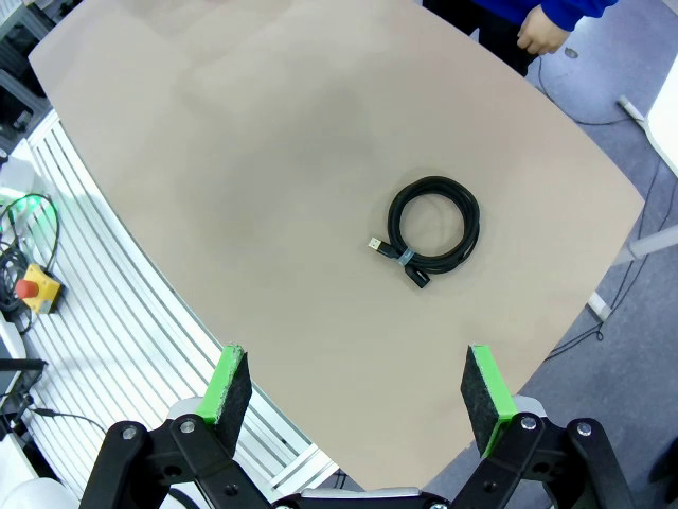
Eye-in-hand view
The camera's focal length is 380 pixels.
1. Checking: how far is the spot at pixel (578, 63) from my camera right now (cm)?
152.7
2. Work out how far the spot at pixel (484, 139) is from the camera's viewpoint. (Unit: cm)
49.9
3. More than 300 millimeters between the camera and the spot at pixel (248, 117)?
Yes.
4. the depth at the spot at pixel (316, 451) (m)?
0.578
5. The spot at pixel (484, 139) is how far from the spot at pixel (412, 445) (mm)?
424
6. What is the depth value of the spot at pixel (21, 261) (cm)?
64.2
